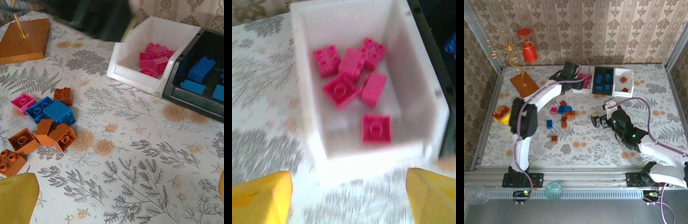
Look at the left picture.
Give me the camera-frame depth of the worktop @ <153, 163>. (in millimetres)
Maybe 266 millimetres.
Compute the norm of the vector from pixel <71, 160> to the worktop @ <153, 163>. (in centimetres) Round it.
roughly 12 centimetres
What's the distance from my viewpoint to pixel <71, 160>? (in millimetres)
284 millimetres, roughly.
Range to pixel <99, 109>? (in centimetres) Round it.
Pixel <99, 109> sits about 35 centimetres away.
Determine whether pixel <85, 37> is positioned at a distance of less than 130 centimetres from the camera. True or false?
true
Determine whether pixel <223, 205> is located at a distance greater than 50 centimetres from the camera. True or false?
false
